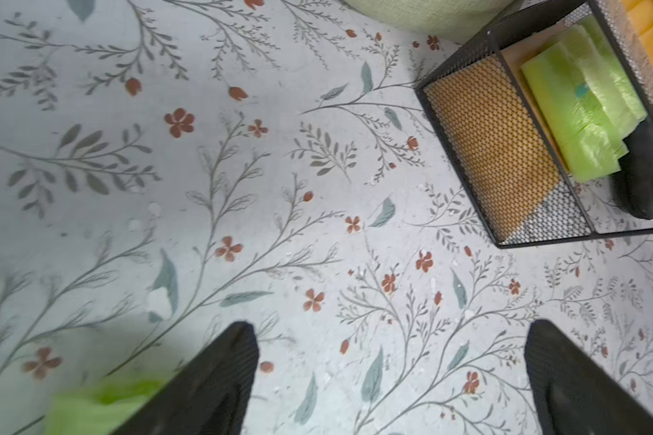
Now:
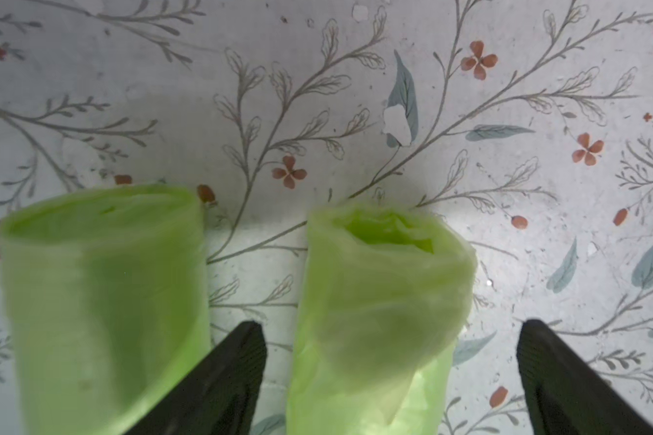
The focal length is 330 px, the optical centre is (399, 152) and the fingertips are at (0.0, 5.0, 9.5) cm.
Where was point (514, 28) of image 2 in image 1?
[254, 226]
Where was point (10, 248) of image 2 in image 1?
out of view
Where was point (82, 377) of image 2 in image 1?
out of view
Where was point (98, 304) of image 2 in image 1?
out of view
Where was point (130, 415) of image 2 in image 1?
out of view
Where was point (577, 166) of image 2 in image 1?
[307, 314]
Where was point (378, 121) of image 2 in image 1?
[142, 303]
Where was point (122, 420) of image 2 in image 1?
out of view
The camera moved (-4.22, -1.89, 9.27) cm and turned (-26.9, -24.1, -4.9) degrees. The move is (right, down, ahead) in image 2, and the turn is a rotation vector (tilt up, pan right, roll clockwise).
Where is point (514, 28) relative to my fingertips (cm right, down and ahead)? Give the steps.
Same point in image 1: (254, 226)
Lens distortion: small
Corrected for the turn = (254, 226) rotated by (26.9, 24.1, 4.9) degrees = (404, 60)
Shift in x = 404 - 514 = -110 px
Pixels from centre = 404 - 399 = 5 px
Depth = (focal length * move right - pixels from centre * move ahead) / shift = (330 * (-4.22) - 5 * 9.27) / (-110) = (-1392.6 - 46.35) / (-110) = -1438.95 / (-110) = 13.1 cm
Right of the camera: about 4.6 cm
Down from the camera: about -4.6 cm
Offset = (right, down, depth) - fingertips = (4.6, -4.6, 13.1) - (0.0, 5.0, 9.5) = (4.6, -9.6, 3.6) cm
Would the fingertips close on that exact spot? no
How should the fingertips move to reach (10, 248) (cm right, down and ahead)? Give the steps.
Same point in image 1: out of view, so can't triangulate
Depth by eye: about 8.2 cm
Right of the camera = (x - centre x) * depth / focal length = (10 - 399) * 8.2 / 330 = -9.7 cm
Down from the camera = (y - centre y) * depth / focal length = (248 - 152) * 8.2 / 330 = 2.4 cm
Offset = (right, down, depth) - fingertips = (-9.7, 2.4, 8.2) - (0.0, 5.0, 9.5) = (-9.7, -2.6, -1.3) cm
Would the fingertips close on that exact spot? no
